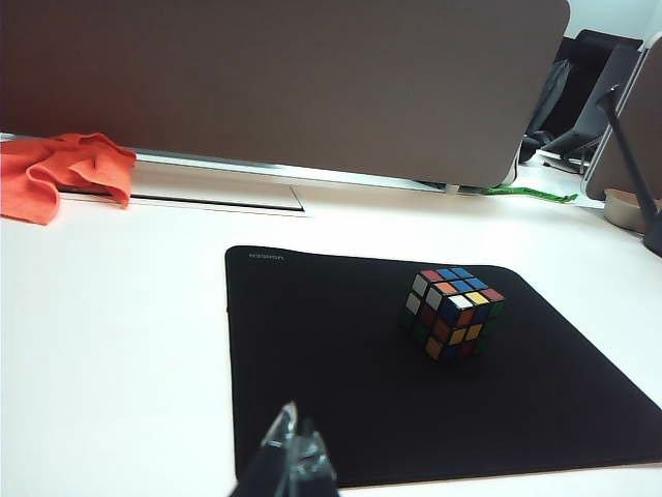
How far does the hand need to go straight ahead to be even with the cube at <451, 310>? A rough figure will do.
10 in
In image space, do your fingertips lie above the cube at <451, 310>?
no
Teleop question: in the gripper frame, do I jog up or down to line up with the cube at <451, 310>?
down
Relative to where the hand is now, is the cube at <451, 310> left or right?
right
